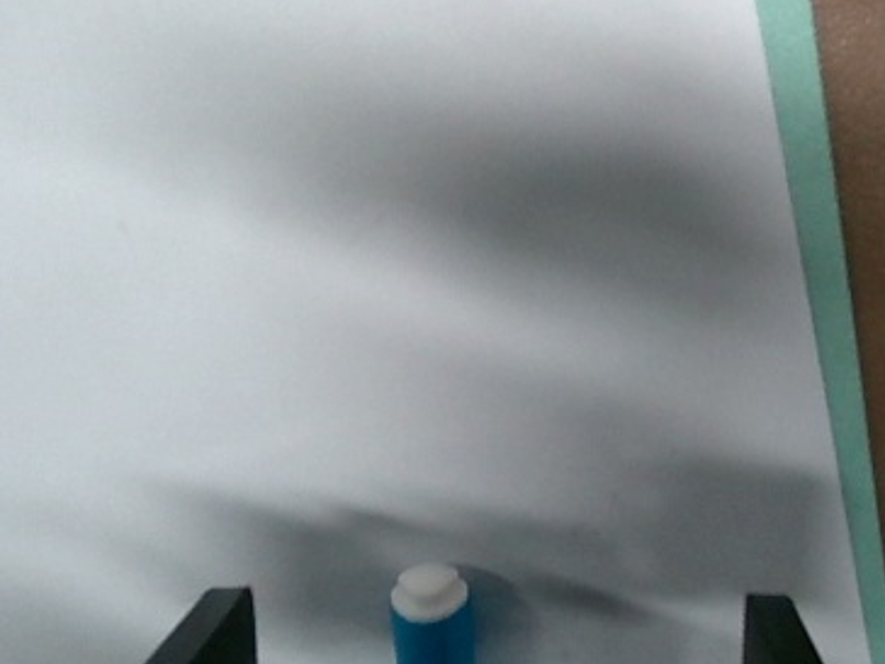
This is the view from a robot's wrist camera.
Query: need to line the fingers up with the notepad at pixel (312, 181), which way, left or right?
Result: The notepad at pixel (312, 181)? left.
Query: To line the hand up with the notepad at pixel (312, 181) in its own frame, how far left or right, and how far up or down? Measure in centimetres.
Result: Move 3.7 cm to the left and 7.7 cm up.
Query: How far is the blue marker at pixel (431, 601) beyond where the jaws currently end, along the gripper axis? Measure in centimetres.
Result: Approx. 1.9 cm.
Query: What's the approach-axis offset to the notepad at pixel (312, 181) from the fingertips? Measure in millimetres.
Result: 22 mm or so.
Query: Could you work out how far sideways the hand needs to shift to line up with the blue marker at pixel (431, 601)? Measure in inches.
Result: Maybe 0.6 in to the left.
